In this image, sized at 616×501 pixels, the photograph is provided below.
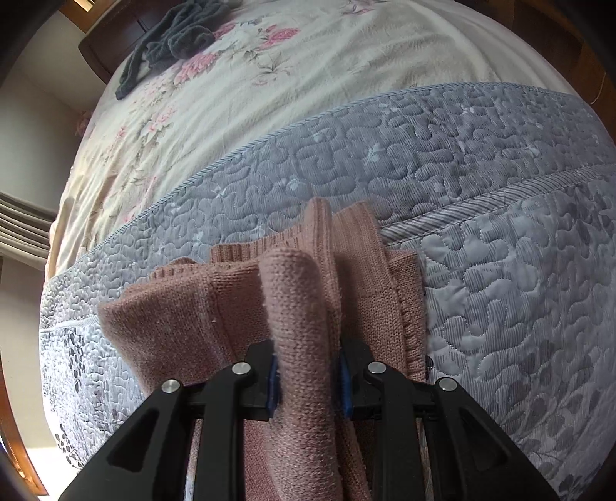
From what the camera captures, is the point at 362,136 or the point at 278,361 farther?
the point at 362,136

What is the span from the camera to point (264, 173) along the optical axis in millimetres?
244

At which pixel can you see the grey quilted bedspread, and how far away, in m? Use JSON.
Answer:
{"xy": [481, 270], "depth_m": 0.141}

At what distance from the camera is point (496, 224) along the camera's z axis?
0.14 meters

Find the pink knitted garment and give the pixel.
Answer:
(268, 303)

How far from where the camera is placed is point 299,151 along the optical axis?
0.23m

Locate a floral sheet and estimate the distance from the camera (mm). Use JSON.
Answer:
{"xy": [231, 97], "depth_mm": 316}

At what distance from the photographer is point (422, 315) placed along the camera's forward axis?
15.0cm

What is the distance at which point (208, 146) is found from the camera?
11.87 inches

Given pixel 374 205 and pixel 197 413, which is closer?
pixel 197 413

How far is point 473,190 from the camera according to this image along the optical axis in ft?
0.52

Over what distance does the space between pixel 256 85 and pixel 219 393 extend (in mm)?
413

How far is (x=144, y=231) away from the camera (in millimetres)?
322

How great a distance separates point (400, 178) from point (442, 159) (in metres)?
0.05

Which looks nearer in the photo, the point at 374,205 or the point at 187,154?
the point at 374,205

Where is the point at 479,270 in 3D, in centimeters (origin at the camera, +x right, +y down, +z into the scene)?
(12.7, 0.7, 14.2)

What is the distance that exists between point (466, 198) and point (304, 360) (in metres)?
0.18

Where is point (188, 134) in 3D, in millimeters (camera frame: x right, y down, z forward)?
(-213, -226, 335)

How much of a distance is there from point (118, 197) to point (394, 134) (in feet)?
1.73

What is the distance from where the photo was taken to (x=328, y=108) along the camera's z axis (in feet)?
0.77
